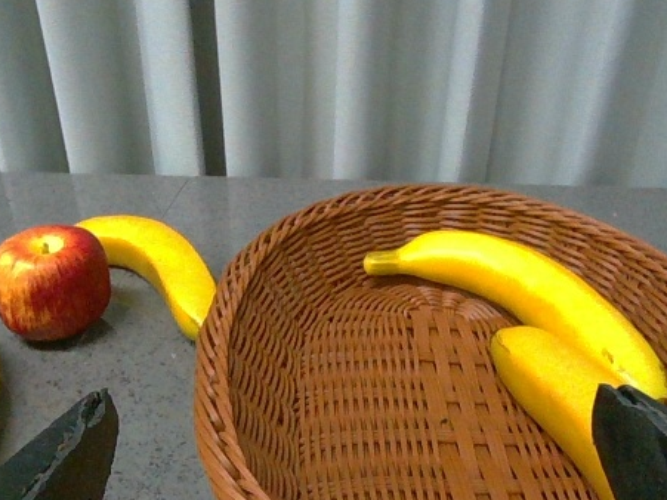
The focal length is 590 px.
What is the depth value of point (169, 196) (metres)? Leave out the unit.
0.587

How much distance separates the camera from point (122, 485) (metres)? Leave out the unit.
0.269

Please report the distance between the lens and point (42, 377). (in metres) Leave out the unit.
0.333

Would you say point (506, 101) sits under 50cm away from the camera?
Nope

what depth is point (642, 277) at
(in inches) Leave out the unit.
14.0

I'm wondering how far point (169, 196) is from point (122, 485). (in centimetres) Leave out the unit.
36.5

